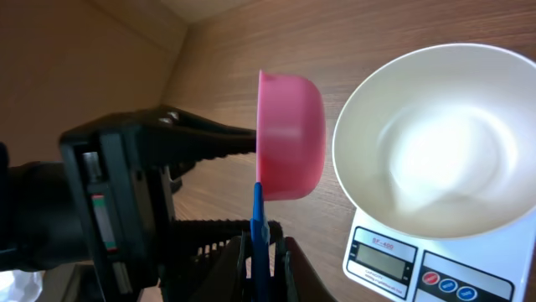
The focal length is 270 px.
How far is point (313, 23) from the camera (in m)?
0.502
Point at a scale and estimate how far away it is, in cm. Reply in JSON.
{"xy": [417, 269], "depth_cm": 27.1}
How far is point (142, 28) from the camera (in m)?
0.771
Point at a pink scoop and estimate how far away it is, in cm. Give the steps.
Pixel: (291, 120)
Opposite edges: (291, 75), (291, 199)
Apparent size = 199 - 75 = 124 px
Physical size: about 6.1 cm
Depth = focal length * physical size / apparent size = 270 * 6.1 / 124 = 13.3 cm
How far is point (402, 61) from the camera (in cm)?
25.9
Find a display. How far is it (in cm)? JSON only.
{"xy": [391, 265], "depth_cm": 28.8}
